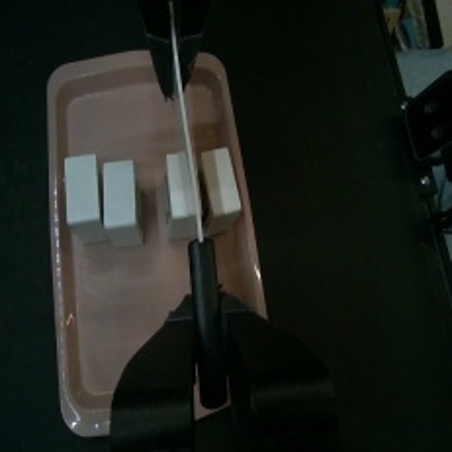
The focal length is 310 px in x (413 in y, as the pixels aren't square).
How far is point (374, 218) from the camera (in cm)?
24.2
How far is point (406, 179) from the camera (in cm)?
25.2
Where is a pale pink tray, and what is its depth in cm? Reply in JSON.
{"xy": [108, 300], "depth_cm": 21.6}
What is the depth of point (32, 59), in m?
0.247
